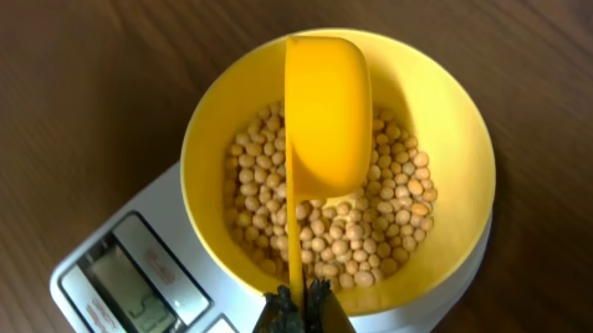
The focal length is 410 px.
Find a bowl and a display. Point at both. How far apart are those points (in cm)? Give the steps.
Bowl: at (414, 87), depth ≈ 17.6 cm
Display: at (113, 270), depth ≈ 20.5 cm
Gap across the image ≈ 16.8 cm
Depth gap = 20.5 - 17.6 = 2.9 cm
Straight-line distance = √(gap across the image² + depth gap²) = √(16.8² + 2.9²) = 17.0 cm
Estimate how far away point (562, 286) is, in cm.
21.3
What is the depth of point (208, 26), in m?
0.28
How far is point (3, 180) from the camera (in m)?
0.24
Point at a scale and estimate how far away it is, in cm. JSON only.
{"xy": [160, 313], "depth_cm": 19.6}
